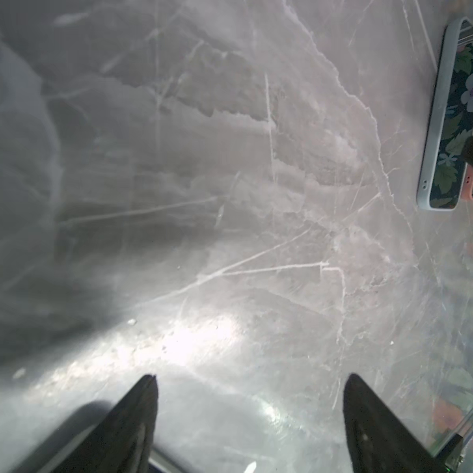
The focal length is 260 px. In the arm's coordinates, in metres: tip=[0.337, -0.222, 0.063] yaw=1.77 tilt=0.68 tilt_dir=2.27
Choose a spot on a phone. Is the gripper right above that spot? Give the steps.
Phone: at (463, 60)
Where the gripper would land: (193, 332)
Offset right in the picture ≈ 0.246 m
Offset up in the picture ≈ 0.173 m
Picture right, in the arm's axes = (cos(yaw), sin(yaw)) = (cos(1.77), sin(1.77)) = (-0.198, 0.980)
Picture up, in the arm's axes = (-sin(yaw), cos(yaw)) = (-0.980, -0.198)
Move = offset right × picture right + offset up × picture up = 0.246 × (-0.198, 0.980) + 0.173 × (-0.980, -0.198) = (-0.218, 0.207) m
Goal = tip + move = (0.337, -0.222) + (-0.218, 0.207) = (0.119, -0.015) m
Length of the move = √((-0.218)² + 0.207²) = 0.301 m
Lined up (within 0.02 m)? 0.301 ≥ 0.02, so no
